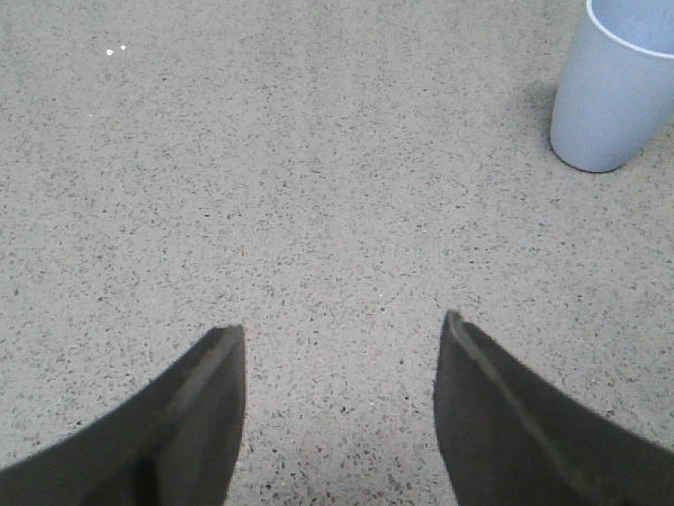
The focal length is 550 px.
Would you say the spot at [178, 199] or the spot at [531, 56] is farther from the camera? The spot at [531, 56]
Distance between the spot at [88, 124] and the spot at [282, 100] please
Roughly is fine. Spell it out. Fourteen centimetres
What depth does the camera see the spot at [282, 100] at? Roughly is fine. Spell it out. Forty-two centimetres
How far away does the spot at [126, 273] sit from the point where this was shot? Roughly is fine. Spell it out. Thirty-three centimetres
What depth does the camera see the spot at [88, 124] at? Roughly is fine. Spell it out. Forty centimetres
